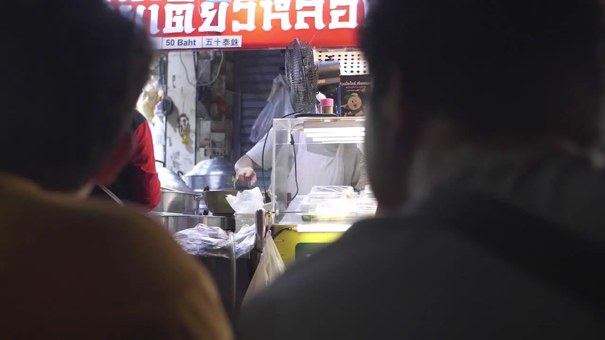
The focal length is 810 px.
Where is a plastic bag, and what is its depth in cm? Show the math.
Location: (216, 241)
Edge pixels: (174, 238), (255, 241)
Size in pixels = √((255 - 174)² + (241 - 238)²) = 81 px
Actual size ≈ 42.1 cm
Depth = focal length × actual size / size in pixels = 810 × 42.1 / 81 = 421.0 cm
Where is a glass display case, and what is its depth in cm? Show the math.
Location: (318, 173)
Edge pixels: (315, 117), (322, 231)
Size in pixels = √((322 - 315)² + (231 - 117)²) = 114 px
Actual size ≈ 63.7 cm
Depth = focal length × actual size / size in pixels = 810 × 63.7 / 114 = 452.6 cm
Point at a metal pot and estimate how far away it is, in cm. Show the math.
Location: (188, 221)
Edge pixels: (151, 216), (226, 222)
Size in pixels = √((226 - 151)² + (222 - 216)²) = 75 px
Actual size ≈ 44.8 cm
Depth = focal length × actual size / size in pixels = 810 × 44.8 / 75 = 483.8 cm
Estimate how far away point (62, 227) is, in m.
2.144
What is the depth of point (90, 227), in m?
2.152
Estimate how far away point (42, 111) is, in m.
2.229
